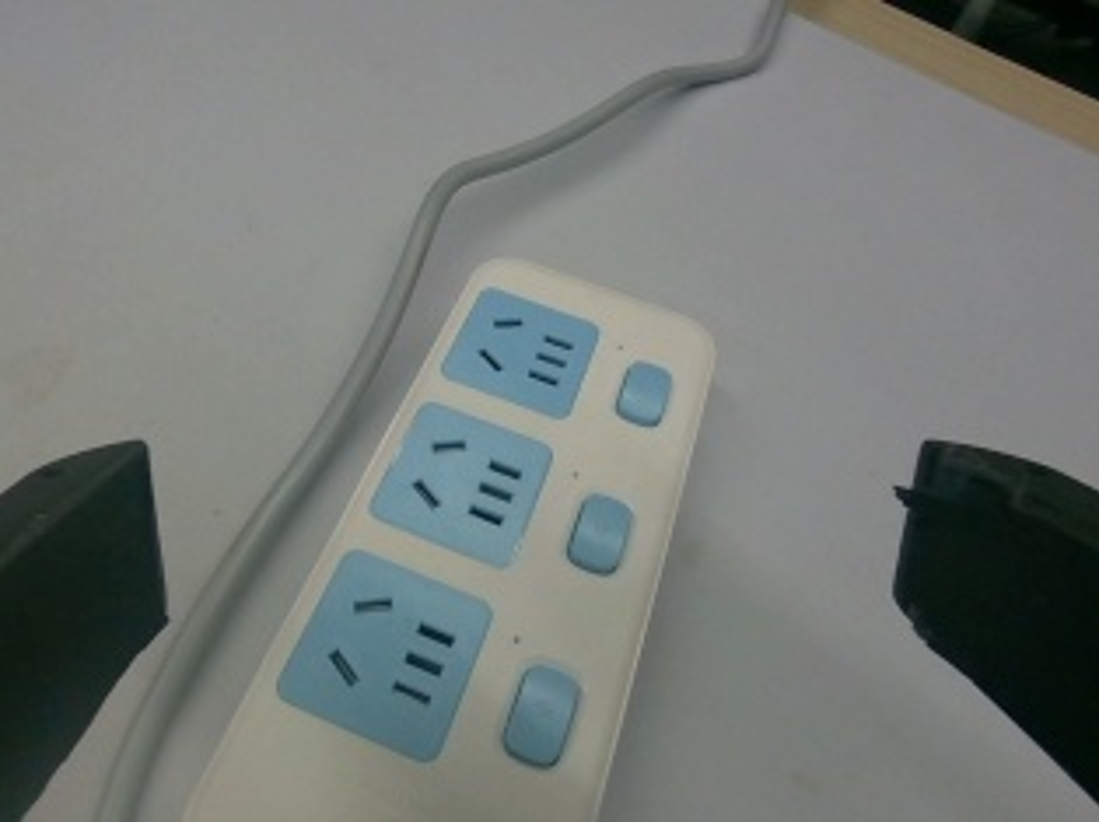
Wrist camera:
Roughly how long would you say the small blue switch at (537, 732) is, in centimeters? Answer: 1.8 centimeters
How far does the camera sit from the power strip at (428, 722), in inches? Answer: 5.7 inches
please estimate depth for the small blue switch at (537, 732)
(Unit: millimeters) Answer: 145 millimeters
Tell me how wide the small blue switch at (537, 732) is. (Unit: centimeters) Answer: 1.1 centimeters
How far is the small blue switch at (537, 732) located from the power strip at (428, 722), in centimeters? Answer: 2.1 centimeters
